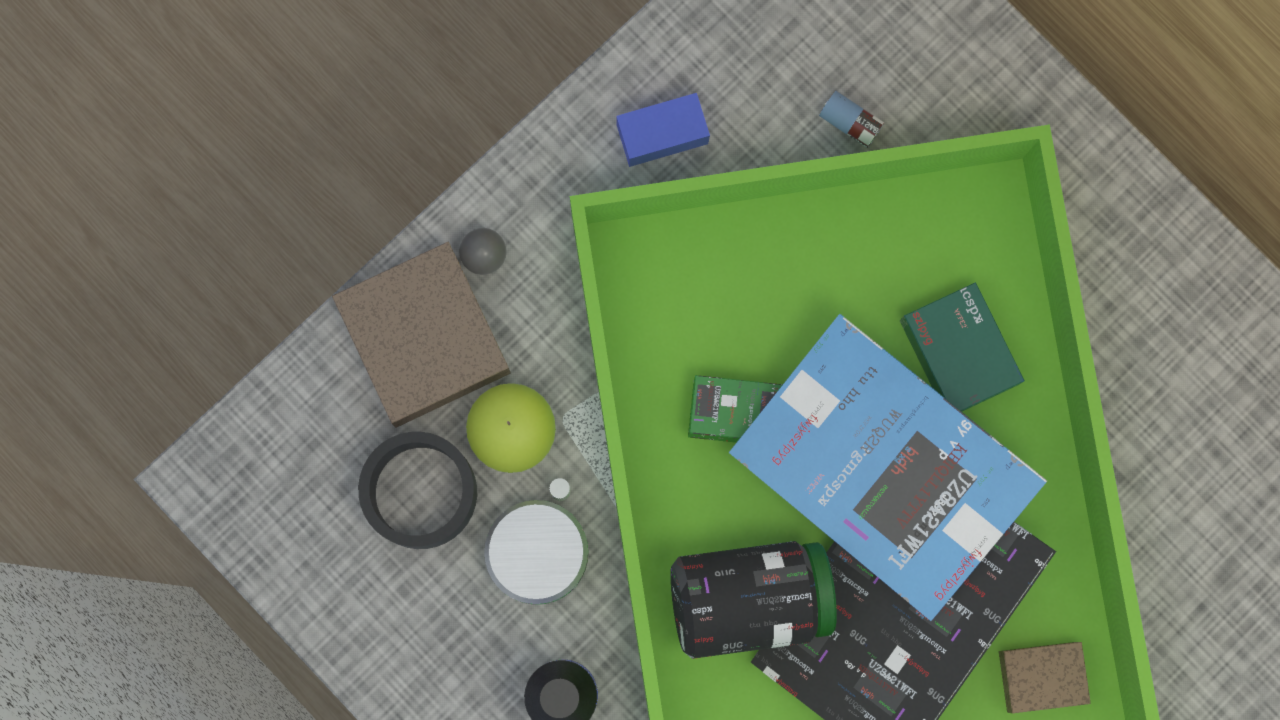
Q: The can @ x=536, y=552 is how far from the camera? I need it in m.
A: 1.72
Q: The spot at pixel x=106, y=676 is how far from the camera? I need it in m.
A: 1.68
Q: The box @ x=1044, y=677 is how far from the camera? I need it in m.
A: 1.72
